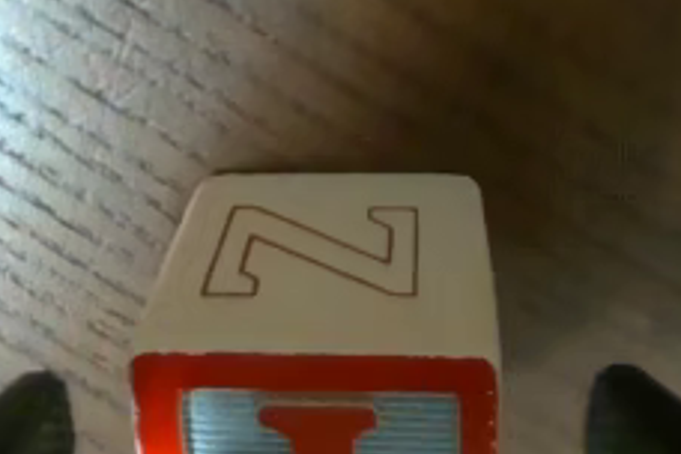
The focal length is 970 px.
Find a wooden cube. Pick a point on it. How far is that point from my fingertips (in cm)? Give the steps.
Where the fingertips would meet: pixel (314, 443), depth ≈ 9.5 cm
Wooden cube: pixel (315, 359), depth ≈ 7.6 cm
Forward = object depth − fingertip depth = 7.6 − 9.5 = -1.9 cm
Right of the fingertips ≈ 0.0 cm
Down from the fingertips ≈ -1.4 cm
Distance = √(forward² + right² + down²) = √((-1.9)² + 0.0² + (-1.4)²) = 2.4 cm
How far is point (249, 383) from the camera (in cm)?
7.7
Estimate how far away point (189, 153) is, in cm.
10.3
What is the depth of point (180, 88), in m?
0.10
